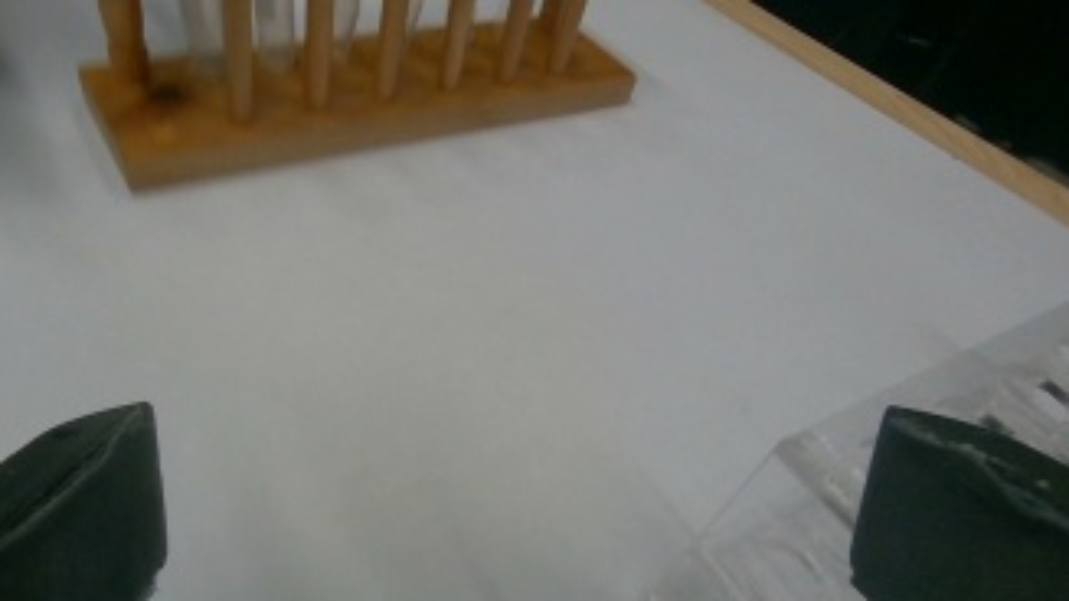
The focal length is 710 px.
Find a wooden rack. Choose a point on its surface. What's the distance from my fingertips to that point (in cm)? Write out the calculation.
Where the fingertips would meet: pixel (489, 433), depth ≈ 11.2 cm
Wooden rack: pixel (472, 73), depth ≈ 31.5 cm
Ahead = object depth − fingertip depth = 31.5 − 11.2 = 20.3 cm
Right of the fingertips ≈ 0.8 cm
Down from the fingertips ≈ -14.8 cm
Distance = √(ahead² + right² + down²) = √(20.3² + 0.8² + (-14.8)²) = 25.1 cm
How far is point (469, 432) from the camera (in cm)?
20.4
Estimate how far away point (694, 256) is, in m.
0.277
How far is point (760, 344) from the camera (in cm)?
24.8
